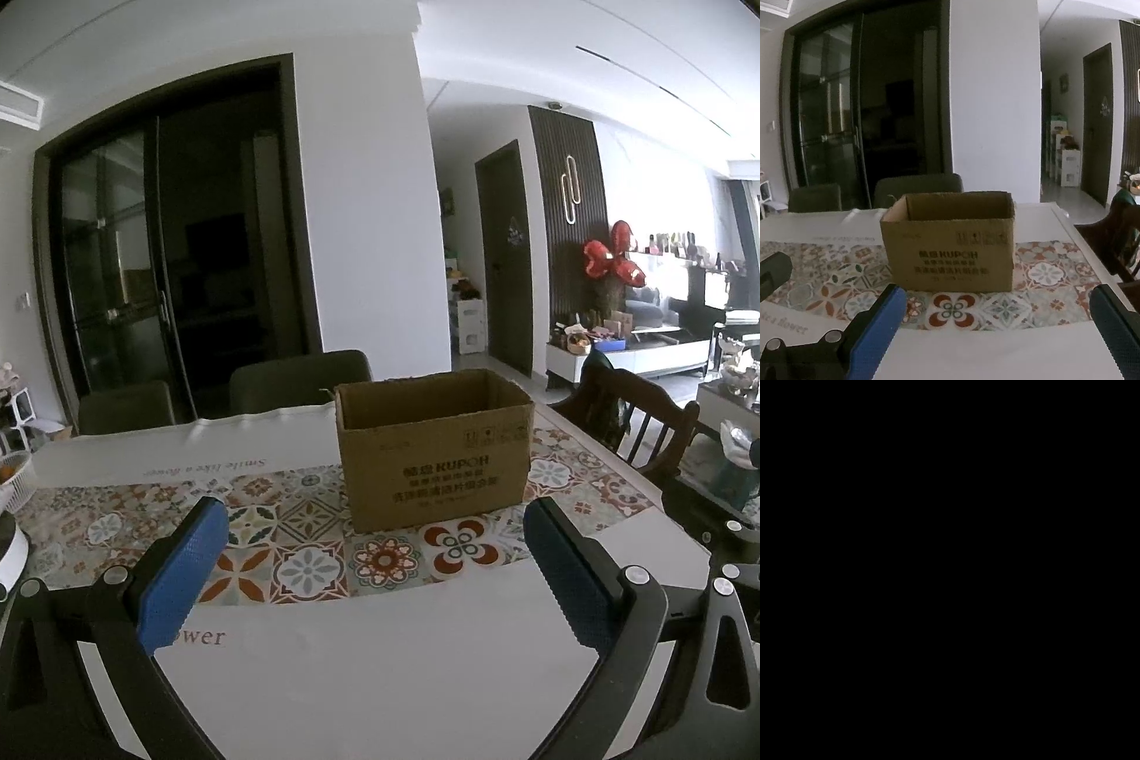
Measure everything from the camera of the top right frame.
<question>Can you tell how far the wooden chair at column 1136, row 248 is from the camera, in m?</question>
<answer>0.526 meters</answer>
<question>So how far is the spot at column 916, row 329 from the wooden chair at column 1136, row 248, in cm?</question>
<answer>62.0 centimeters</answer>
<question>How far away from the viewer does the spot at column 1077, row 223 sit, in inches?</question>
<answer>88.0 inches</answer>
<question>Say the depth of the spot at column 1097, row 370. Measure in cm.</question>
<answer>20.7 centimeters</answer>
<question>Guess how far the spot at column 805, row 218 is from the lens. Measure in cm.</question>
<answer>94.3 centimeters</answer>
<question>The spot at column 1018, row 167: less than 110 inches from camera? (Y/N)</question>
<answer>Y</answer>
